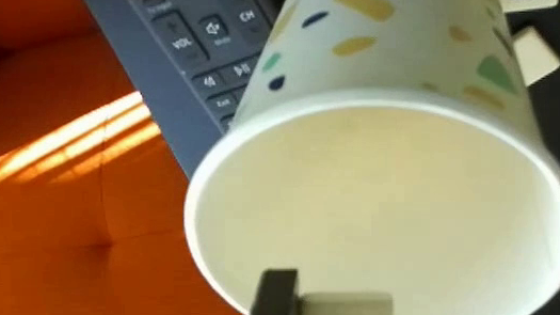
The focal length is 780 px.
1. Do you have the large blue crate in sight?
No.
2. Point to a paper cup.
x=377, y=38
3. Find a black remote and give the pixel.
x=208, y=12
